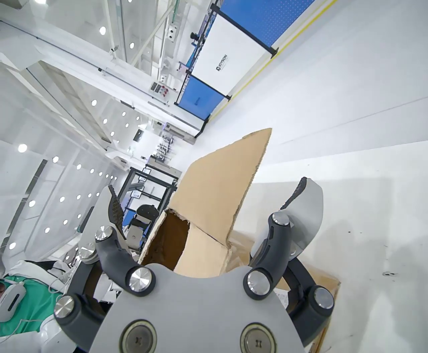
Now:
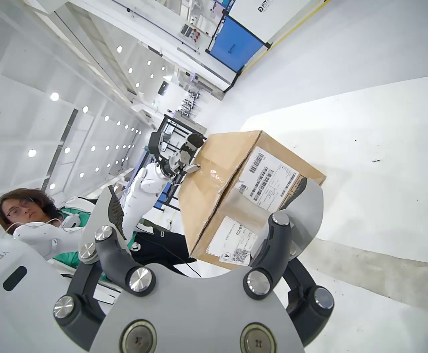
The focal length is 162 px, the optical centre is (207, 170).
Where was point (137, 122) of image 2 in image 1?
[112, 169]
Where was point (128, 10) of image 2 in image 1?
[100, 69]
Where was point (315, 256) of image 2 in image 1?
out of view
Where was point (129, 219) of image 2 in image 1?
hidden
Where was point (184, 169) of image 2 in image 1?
hidden
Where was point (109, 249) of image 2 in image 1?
on the gripper
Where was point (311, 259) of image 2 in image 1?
out of view
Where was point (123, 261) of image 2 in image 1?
on the gripper
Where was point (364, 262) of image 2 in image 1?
out of view
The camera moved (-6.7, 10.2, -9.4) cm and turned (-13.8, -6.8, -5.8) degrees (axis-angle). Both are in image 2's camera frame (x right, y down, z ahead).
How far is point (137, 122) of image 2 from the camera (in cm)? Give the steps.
Same point in image 1: (112, 169)
Lens distortion: small
With the camera's turn undone = (112, 169) rotated by (13.8, 6.8, 5.8) degrees = (136, 122)
Disparity in x = 136 - 137 = -1 px, too small to triangulate
Estimated depth ≈ 627.8 cm
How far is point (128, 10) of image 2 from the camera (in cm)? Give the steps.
Same point in image 1: (100, 69)
Lens distortion: too large to triangulate
Estimated depth ≈ 298.2 cm
